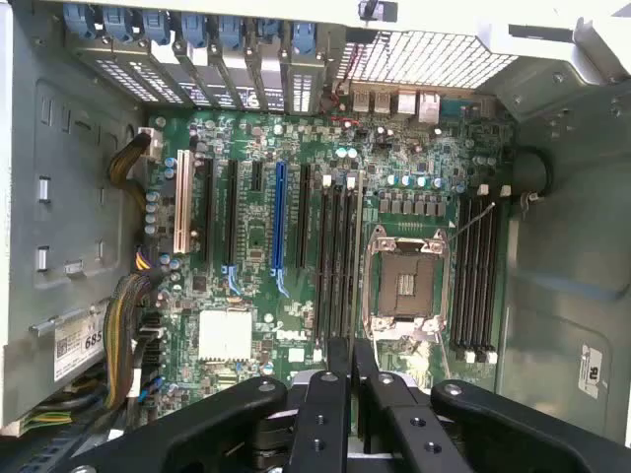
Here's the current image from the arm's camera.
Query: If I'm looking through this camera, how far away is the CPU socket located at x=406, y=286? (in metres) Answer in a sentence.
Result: The estimated depth of the CPU socket located at x=406, y=286 from the camera is 0.347 metres.
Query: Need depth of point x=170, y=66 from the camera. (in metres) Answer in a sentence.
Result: The camera sees point x=170, y=66 at a depth of 0.240 metres.
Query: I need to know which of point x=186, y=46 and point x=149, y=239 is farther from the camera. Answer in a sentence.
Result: Of point x=186, y=46 and point x=149, y=239, the more distant from the viewpoint is point x=149, y=239.
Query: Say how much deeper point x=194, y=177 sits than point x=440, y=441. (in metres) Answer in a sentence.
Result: Behind point x=440, y=441, at a greater camera distance, sits point x=194, y=177, by 0.253 metres.
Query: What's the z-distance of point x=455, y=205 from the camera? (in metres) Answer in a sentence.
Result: Measured from the camera, point x=455, y=205 is 0.347 metres away.
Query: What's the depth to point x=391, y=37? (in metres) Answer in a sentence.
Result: Measured from the camera, point x=391, y=37 is 0.226 metres away.
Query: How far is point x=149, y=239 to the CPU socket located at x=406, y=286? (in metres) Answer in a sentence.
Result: The real-world distance between point x=149, y=239 and the CPU socket located at x=406, y=286 is approximately 0.228 metres.
